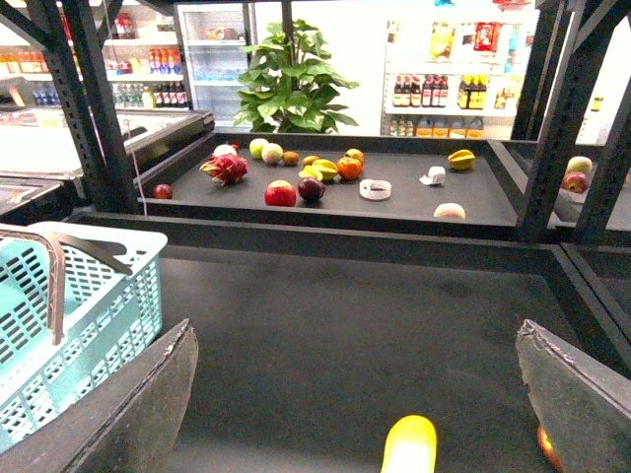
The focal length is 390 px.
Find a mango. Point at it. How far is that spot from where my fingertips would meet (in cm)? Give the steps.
Where the fingertips would meet: pixel (346, 329), depth ≈ 10.0 cm
Mango: pixel (409, 444), depth ≈ 48.9 cm
Ahead = object depth - fingertip depth = 48.9 - 10.0 = 38.9 cm
Right of the fingertips ≈ 11.0 cm
Down from the fingertips ≈ 23.3 cm
Straight-line distance = sqrt(ahead^2 + right^2 + down^2) = sqrt(38.9^2 + 11.0^2 + 23.3^2) = 46.7 cm
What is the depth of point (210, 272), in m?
0.890
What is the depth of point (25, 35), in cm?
75.3
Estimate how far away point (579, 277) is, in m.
0.763
